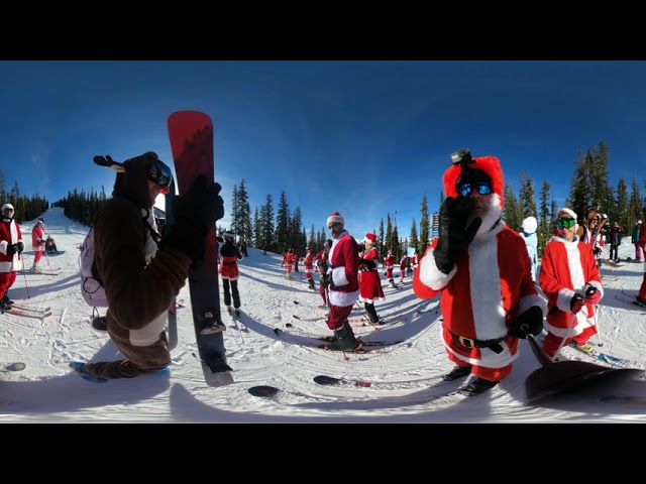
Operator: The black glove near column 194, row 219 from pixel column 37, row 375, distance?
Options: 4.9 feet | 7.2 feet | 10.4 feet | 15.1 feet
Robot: 4.9 feet
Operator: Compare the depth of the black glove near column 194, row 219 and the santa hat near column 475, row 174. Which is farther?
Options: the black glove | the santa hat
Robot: the santa hat
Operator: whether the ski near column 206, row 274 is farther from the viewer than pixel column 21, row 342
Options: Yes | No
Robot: No
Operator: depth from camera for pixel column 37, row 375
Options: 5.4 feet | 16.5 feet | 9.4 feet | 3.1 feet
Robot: 5.4 feet
